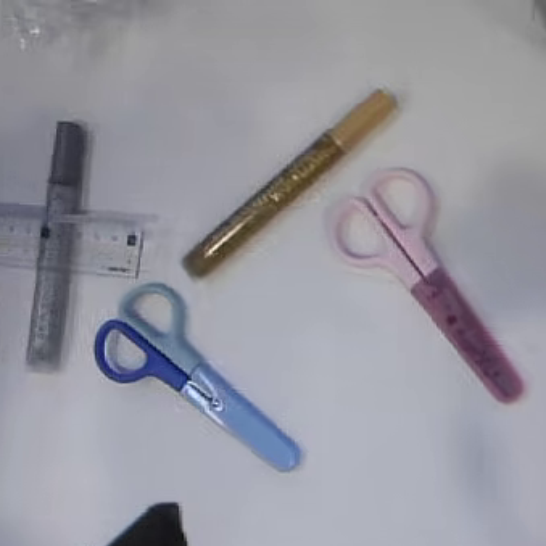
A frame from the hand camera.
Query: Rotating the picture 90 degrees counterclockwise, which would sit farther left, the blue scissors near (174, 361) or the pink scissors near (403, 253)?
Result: the pink scissors
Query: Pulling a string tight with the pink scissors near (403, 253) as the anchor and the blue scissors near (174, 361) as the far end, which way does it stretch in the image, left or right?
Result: left
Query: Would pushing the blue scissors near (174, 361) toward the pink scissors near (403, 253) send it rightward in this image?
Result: yes
